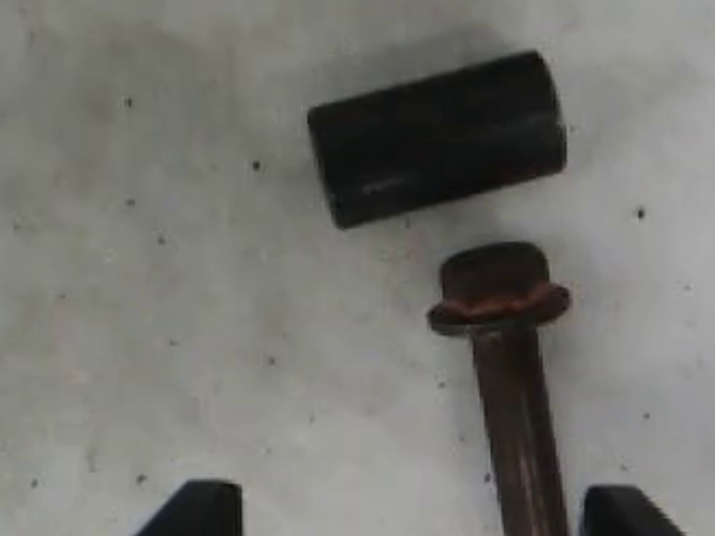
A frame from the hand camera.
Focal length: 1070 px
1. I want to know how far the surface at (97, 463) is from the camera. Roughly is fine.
~17 centimeters
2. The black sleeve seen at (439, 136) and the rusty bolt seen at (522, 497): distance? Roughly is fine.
~5 centimeters
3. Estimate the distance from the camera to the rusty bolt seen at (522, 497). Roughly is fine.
~15 centimeters
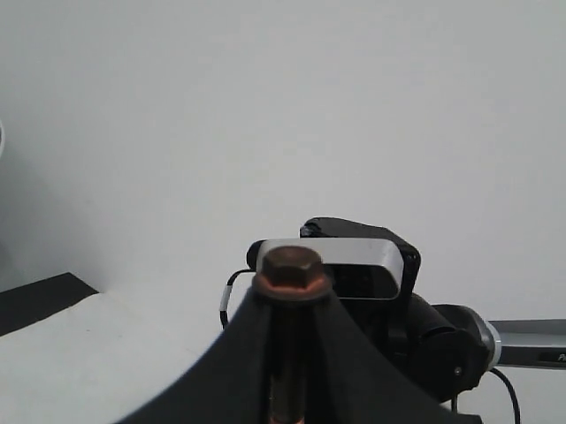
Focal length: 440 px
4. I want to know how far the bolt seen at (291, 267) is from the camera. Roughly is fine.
~10 centimeters
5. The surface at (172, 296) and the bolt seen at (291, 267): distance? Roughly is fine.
~73 centimeters
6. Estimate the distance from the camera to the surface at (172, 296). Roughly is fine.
~78 centimeters
